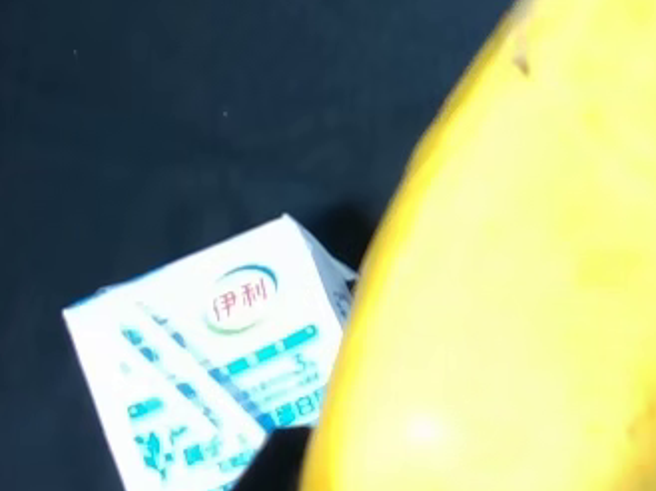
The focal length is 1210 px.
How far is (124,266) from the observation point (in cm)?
34.7

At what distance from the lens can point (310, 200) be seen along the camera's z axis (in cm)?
34.2

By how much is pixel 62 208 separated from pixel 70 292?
0.080ft

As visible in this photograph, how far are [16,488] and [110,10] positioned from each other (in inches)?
5.43

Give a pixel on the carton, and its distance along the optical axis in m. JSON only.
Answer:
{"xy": [202, 390], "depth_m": 0.296}

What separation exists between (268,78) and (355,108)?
2.8 cm

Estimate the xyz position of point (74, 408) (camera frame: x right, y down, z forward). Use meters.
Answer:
(-0.069, 0.044, 0.343)

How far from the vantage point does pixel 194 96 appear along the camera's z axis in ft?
1.162

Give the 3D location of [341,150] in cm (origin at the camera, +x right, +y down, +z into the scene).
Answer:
(0.4, -2.7, 34.3)

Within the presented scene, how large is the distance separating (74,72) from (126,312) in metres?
0.093

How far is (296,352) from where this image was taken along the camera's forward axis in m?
0.292

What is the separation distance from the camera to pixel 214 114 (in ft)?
1.155

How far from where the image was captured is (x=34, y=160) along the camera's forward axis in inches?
14.11

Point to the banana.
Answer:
[591,290]

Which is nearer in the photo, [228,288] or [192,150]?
[228,288]

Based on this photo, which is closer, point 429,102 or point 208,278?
point 208,278

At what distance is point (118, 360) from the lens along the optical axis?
0.990ft

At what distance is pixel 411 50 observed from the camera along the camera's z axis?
1.135 feet
